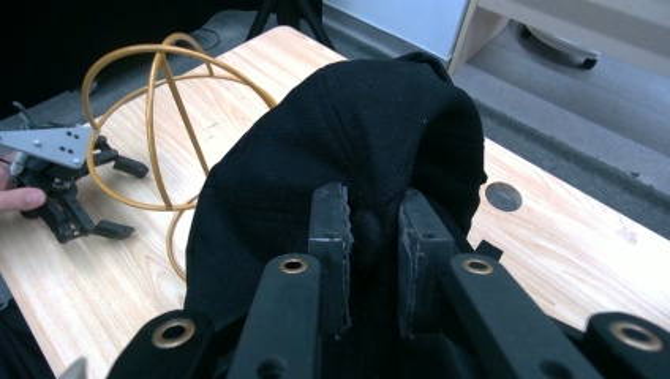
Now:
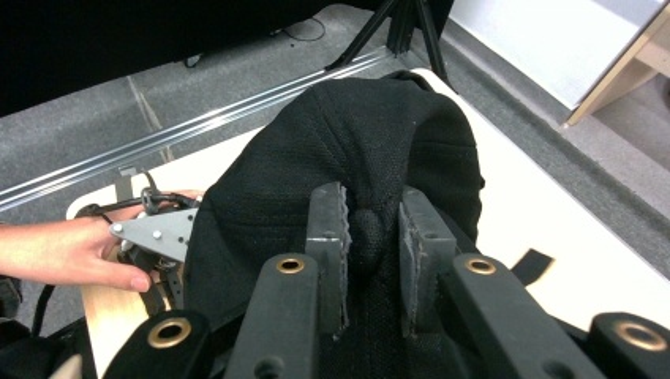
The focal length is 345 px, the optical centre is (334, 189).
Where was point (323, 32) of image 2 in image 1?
[218, 39]
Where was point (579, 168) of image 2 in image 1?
hidden
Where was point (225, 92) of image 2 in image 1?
hidden
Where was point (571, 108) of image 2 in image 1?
[446, 59]
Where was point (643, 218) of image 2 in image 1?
[521, 134]
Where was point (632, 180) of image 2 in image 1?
[507, 107]
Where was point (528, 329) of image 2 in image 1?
on the gripper
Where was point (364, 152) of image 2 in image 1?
moved
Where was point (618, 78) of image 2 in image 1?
[473, 26]
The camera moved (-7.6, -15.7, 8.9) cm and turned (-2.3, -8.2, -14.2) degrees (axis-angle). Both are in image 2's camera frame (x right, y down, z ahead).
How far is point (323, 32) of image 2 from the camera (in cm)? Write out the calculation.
Same point in image 1: (218, 39)
Lens distortion: small
Corrected for the turn = (218, 39) rotated by (2.3, 8.2, 14.2) degrees = (310, 9)
Shift in y = 9 - 32 = -23 px
Pixels from centre = 9 - 189 = -180 px
Depth = (focal length · move down - pixels from centre · move ahead) / shift = (345 · (-15.7) - (-180) · 8.9) / (-23) = (-5416.5 - (-1602)) / (-23) = -3814.5 / (-23) = 165.8 cm
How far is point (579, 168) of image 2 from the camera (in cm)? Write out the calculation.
Same point in image 1: hidden, so can't triangulate
Estimated depth ≈ 126.7 cm
